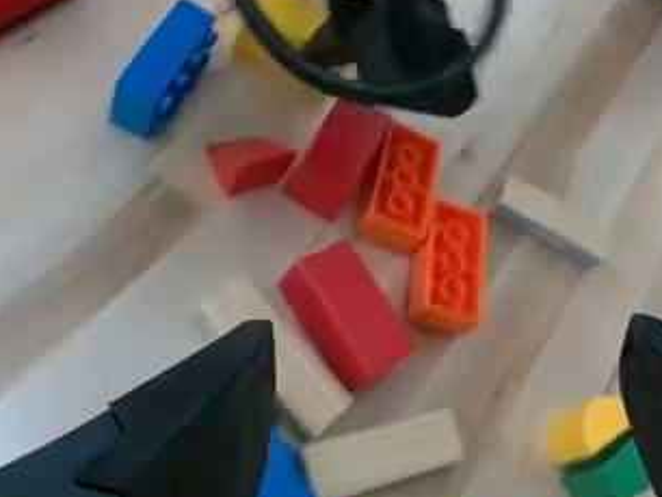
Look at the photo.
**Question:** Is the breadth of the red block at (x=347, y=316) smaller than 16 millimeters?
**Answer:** No.

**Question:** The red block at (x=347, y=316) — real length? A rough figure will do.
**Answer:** I make the red block at (x=347, y=316) about 60 millimeters.

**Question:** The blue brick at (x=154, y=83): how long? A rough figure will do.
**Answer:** Looks like 69 millimeters.

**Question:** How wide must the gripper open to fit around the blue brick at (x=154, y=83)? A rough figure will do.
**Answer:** Roughly 29 millimeters.

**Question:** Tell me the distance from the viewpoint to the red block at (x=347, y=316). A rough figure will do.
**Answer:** I'd estimate 307 millimeters.

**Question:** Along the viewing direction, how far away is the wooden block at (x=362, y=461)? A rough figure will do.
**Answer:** Approximately 296 millimeters.

